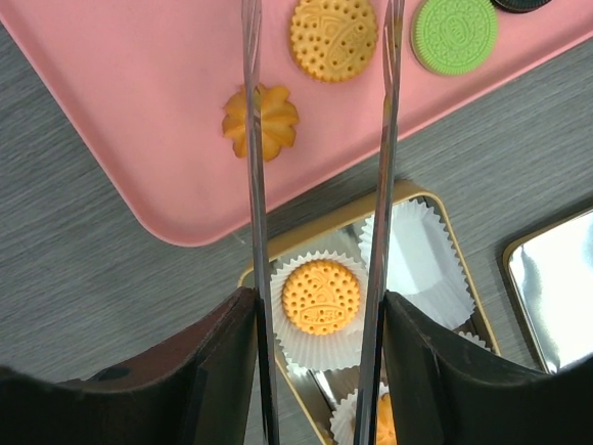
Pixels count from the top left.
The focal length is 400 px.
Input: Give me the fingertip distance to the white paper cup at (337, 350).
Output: 0.116 metres.
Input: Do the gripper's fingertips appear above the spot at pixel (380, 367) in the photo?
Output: Yes.
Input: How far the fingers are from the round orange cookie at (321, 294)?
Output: 0.098 metres.
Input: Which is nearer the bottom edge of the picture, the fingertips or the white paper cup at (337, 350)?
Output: The white paper cup at (337, 350).
